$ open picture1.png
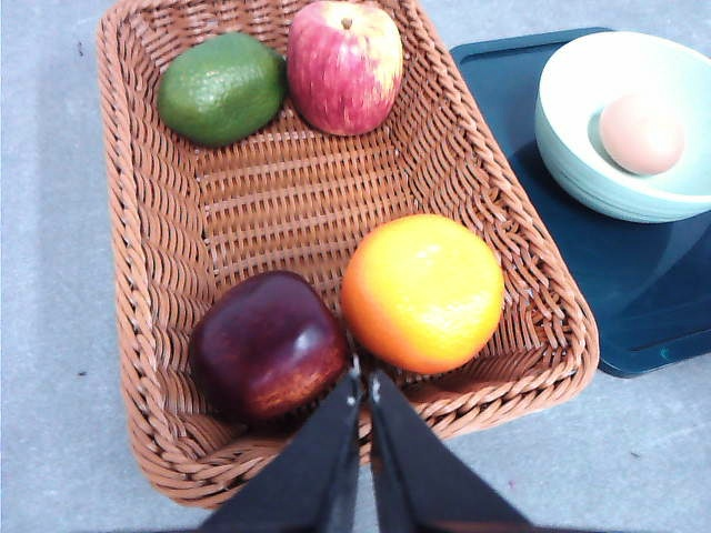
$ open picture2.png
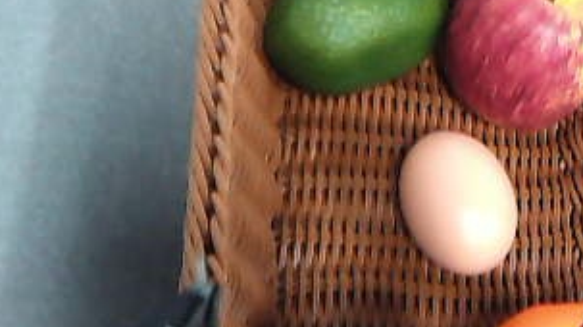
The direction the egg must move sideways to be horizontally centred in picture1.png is left.
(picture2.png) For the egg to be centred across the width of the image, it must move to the left.
